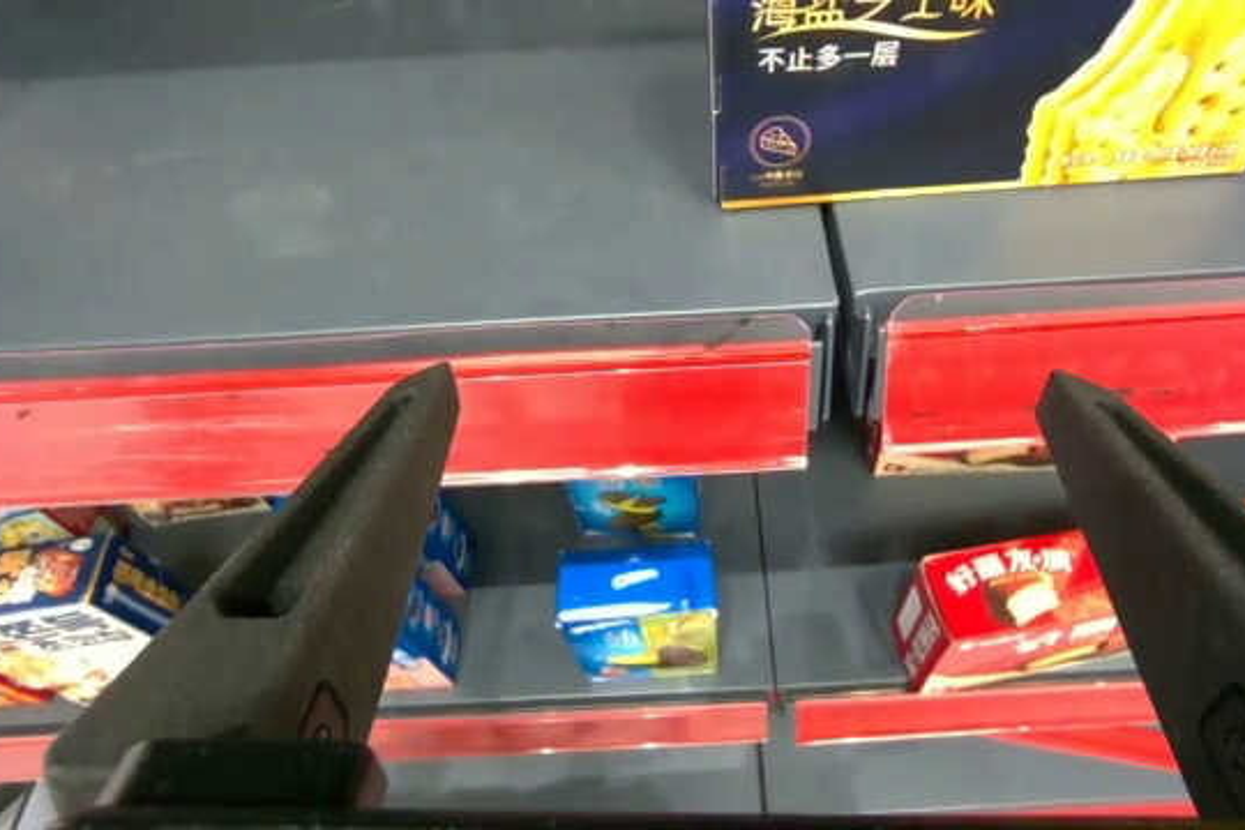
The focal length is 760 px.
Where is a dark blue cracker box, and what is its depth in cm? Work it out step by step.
Pixel: (635, 591)
Edges: (556, 619), (715, 606)
Size in the image = sqrt((715 - 556)^2 + (619 - 606)^2) = 160 px
Physical size: about 9.5 cm
Depth = focal length * physical size / size in the image = 760 * 9.5 / 160 = 45.1 cm
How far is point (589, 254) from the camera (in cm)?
22.0
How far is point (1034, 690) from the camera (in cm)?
53.3
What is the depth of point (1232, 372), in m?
0.208
